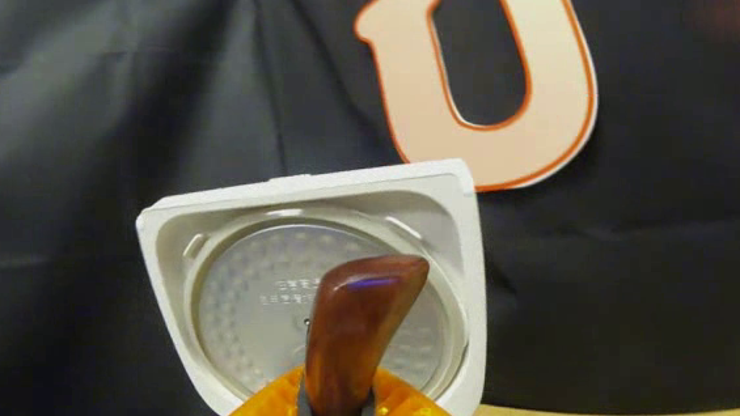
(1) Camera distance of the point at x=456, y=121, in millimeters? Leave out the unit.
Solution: 427
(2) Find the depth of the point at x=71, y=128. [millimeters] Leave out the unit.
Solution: 579
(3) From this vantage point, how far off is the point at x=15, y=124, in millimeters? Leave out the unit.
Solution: 509
